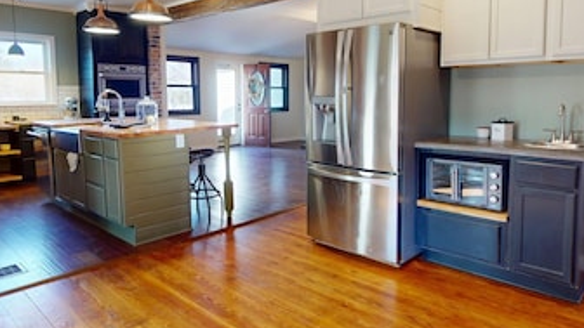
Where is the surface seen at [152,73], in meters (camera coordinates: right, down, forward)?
(-2.23, -1.49, 6.83)

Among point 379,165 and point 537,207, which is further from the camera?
point 379,165

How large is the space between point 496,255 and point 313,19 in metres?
5.89

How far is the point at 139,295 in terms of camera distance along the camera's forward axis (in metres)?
2.78

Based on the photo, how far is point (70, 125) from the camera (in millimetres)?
4668

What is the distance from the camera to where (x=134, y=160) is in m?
3.56

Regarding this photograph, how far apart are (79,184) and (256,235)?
5.99 ft

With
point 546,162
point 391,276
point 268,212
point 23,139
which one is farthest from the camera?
point 23,139

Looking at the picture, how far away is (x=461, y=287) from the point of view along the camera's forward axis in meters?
2.73

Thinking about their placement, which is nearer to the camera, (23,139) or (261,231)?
(261,231)

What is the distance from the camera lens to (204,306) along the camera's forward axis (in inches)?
103

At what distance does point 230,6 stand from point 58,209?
3.12 metres

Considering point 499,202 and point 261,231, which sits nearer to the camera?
point 499,202

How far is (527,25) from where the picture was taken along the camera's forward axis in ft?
8.40

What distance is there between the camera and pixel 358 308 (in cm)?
253

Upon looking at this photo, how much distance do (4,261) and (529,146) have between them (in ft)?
12.7

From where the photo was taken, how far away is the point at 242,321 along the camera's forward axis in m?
2.44

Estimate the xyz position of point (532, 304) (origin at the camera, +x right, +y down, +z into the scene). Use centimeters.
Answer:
(144, 83, 248)

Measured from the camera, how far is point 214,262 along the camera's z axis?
3.25 m

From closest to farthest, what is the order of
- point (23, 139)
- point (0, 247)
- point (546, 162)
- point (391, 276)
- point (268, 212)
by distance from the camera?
1. point (546, 162)
2. point (391, 276)
3. point (0, 247)
4. point (268, 212)
5. point (23, 139)

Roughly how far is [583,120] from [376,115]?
4.62 feet

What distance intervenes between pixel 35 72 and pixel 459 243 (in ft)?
20.7

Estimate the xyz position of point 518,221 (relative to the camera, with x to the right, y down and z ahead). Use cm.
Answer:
(142, 35, 255)
